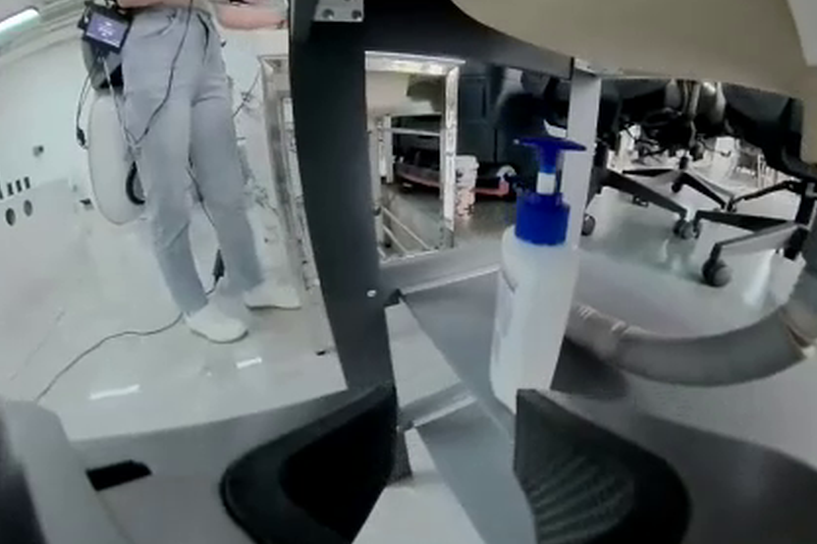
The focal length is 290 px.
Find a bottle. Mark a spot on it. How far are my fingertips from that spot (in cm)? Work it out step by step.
Where the fingertips would meet: pixel (434, 385), depth ≈ 10.7 cm
Bottle: pixel (539, 260), depth ≈ 14.7 cm
Ahead = object depth - fingertip depth = 14.7 - 10.7 = 4.0 cm
Right of the fingertips ≈ 5.1 cm
Down from the fingertips ≈ -4.6 cm
Total distance = √(ahead² + right² + down²) = √(4.0² + 5.1² + (-4.6)²) = 7.9 cm
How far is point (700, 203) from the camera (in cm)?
117.9
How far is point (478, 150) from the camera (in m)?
1.08
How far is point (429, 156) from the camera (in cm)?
123.6
